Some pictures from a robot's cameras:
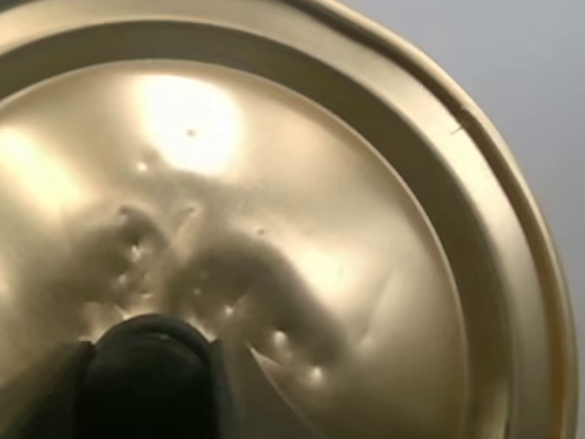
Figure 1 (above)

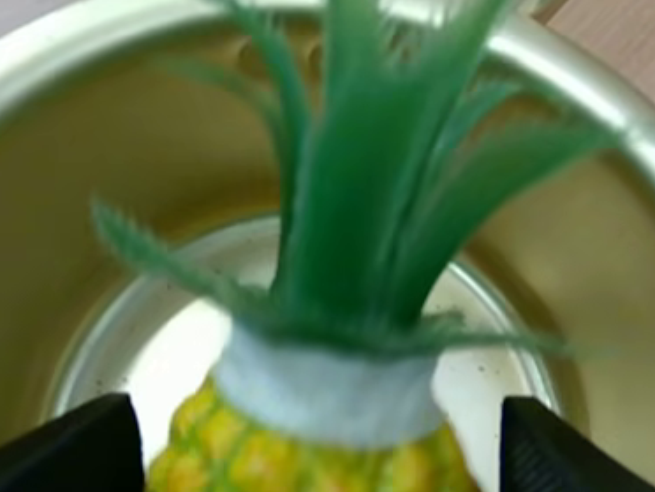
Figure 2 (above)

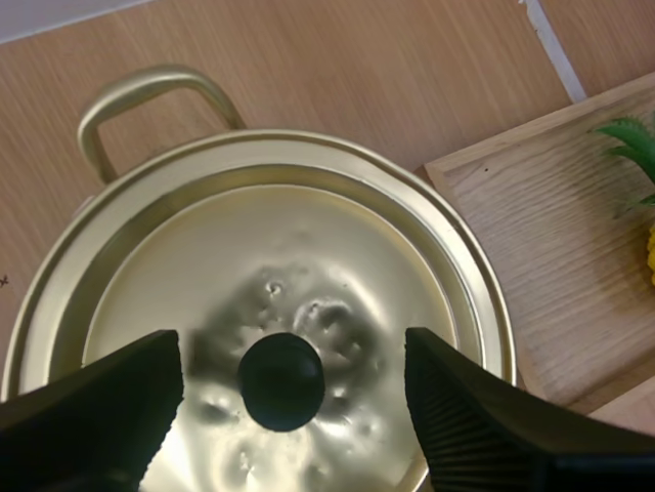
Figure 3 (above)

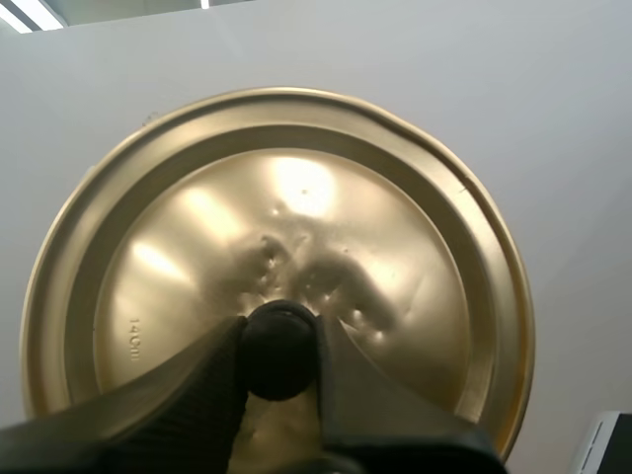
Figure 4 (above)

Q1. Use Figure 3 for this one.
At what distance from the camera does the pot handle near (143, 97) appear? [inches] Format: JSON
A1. {"estimate_in": 5.0}

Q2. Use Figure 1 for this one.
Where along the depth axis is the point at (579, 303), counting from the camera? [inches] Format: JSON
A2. {"estimate_in": 20.7}

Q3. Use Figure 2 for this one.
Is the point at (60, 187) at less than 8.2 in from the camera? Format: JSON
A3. {"estimate": true}

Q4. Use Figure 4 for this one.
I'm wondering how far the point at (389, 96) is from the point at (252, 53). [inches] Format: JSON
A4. {"estimate_in": 5.6}

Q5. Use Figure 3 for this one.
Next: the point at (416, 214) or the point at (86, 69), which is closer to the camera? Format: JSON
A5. {"estimate": "point at (416, 214)"}

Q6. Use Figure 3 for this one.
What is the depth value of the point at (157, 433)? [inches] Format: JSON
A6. {"estimate_in": 4.0}

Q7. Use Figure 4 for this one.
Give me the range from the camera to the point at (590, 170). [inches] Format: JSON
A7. {"estimate_in": 19.2}

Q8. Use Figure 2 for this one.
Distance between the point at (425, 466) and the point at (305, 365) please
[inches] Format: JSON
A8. {"estimate_in": 0.8}

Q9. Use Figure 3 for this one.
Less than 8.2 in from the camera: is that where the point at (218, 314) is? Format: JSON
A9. {"estimate": true}

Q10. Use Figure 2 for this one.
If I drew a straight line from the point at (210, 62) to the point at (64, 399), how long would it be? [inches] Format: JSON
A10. {"estimate_in": 3.4}

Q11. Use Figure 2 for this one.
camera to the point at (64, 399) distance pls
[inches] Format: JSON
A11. {"estimate_in": 6.5}

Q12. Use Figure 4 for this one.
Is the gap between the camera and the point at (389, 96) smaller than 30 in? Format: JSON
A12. {"estimate": true}

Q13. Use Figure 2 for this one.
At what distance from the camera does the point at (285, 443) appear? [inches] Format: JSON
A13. {"estimate_in": 3.4}

